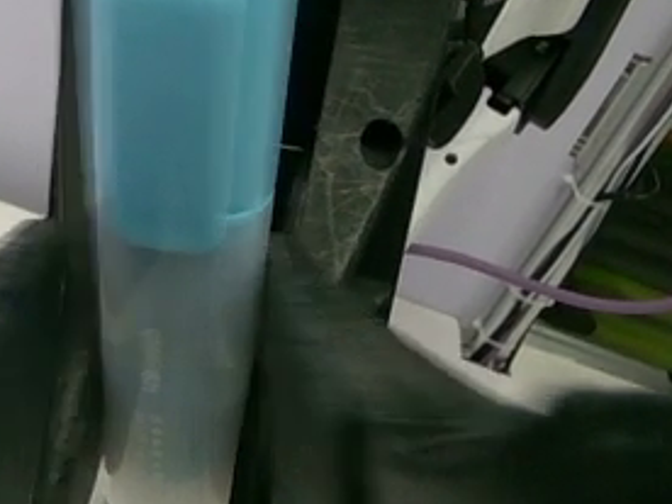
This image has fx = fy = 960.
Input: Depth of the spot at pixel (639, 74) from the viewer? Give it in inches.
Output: About 30.4 inches
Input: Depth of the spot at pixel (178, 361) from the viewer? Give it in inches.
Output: About 5.3 inches
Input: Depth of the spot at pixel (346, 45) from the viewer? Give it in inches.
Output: About 6.6 inches
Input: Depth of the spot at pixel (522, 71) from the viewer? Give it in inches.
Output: About 21.1 inches
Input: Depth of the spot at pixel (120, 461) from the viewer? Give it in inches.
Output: About 5.8 inches
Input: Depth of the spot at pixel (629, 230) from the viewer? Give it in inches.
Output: About 135.3 inches
